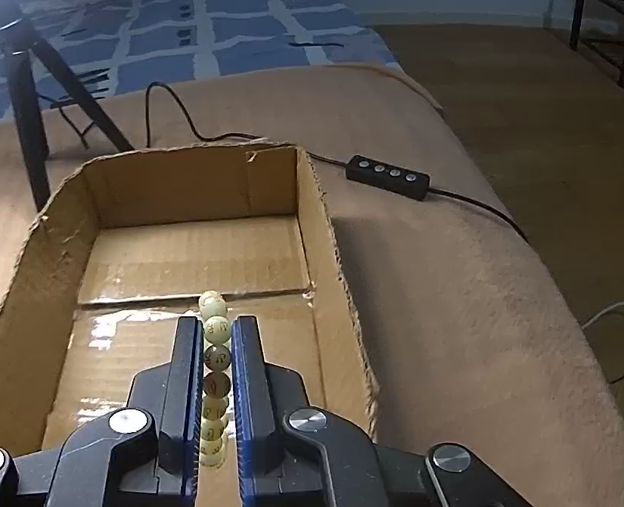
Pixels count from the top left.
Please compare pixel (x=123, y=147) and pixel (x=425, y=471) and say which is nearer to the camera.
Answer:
pixel (x=425, y=471)
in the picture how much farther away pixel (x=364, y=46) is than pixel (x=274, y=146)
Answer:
~0.310 m
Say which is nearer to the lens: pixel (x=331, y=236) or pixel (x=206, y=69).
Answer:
pixel (x=331, y=236)
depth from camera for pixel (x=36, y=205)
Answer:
~0.332 m
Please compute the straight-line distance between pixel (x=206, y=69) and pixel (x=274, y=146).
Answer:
~0.330 m
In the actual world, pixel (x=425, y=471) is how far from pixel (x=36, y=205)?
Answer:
~0.364 m
